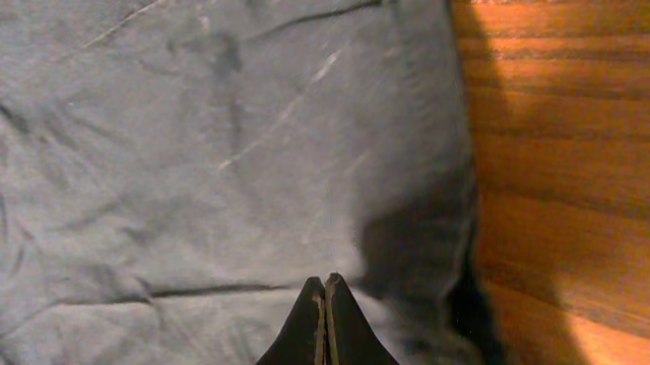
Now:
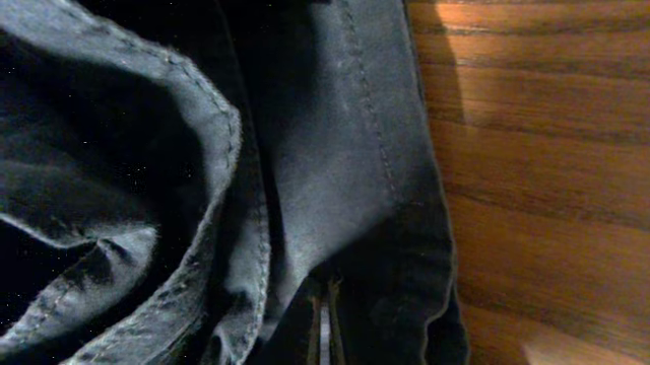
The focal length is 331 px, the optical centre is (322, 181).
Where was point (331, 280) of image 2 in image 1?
on the gripper
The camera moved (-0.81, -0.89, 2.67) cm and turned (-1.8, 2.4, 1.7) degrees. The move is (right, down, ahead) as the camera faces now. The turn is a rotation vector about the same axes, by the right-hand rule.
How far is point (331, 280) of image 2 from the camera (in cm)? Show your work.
Same point in image 1: it moves with the camera, so can't triangulate
Depth ≈ 9.2 cm
